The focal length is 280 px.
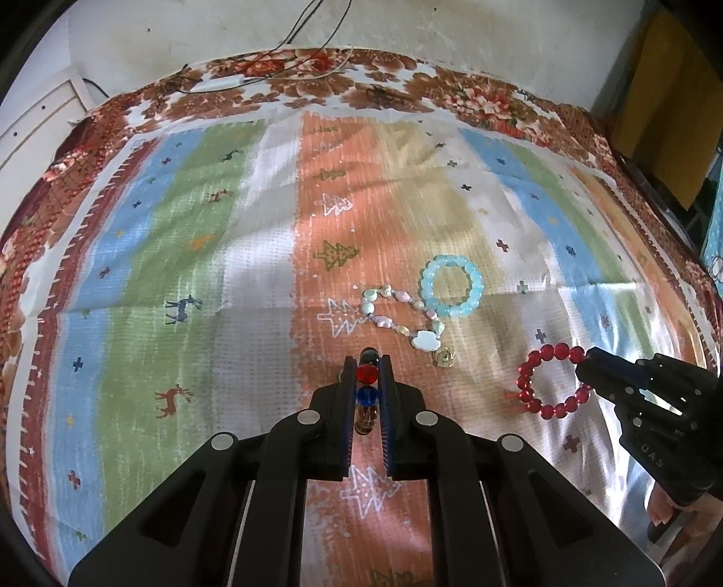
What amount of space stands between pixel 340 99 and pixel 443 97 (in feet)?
0.93

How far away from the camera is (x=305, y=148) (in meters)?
0.35

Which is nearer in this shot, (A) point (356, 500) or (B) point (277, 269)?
(A) point (356, 500)

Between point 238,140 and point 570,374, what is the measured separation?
539mm

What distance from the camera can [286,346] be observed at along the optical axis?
20.2 centimetres

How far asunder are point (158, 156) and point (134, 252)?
0.774 ft

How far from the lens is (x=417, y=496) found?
0.15 m

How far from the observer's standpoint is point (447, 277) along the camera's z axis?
257 mm

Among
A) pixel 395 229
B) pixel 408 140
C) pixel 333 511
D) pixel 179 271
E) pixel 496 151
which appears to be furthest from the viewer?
pixel 496 151

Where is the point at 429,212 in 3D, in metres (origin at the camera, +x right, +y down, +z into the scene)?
(0.073, -0.100, 0.308)

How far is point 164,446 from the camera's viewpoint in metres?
0.14

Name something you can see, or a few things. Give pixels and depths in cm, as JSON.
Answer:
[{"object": "flowered brown blanket", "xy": [316, 86], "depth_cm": 50.1}]

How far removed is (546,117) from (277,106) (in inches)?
32.54

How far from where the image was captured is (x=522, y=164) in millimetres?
452

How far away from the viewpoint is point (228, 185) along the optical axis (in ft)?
0.97

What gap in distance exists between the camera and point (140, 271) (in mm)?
213

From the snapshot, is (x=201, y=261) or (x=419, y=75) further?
(x=419, y=75)

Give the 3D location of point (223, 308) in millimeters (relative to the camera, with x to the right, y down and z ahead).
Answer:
(-119, 9, 210)
